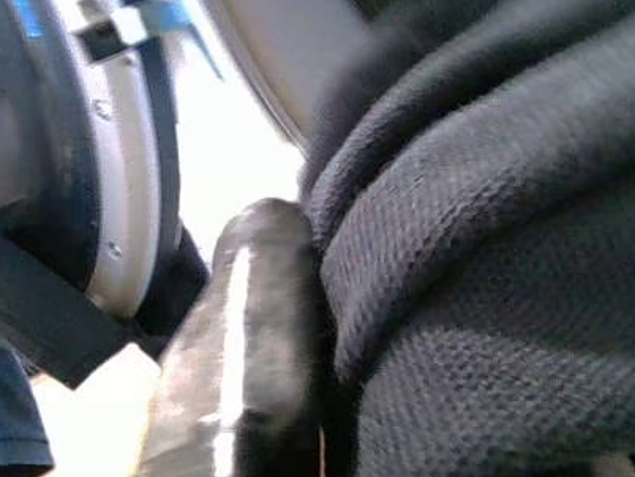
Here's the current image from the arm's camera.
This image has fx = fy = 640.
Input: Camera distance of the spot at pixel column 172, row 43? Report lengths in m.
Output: Around 0.313 m
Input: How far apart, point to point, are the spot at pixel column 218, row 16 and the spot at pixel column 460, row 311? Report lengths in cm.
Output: Around 27.3 cm
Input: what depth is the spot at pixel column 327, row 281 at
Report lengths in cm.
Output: Around 6.7 cm
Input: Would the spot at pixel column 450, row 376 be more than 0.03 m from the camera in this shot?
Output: Yep
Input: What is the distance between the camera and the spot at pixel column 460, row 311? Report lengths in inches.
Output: Around 2.2 in
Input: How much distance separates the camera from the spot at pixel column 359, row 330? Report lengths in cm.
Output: Around 5.9 cm
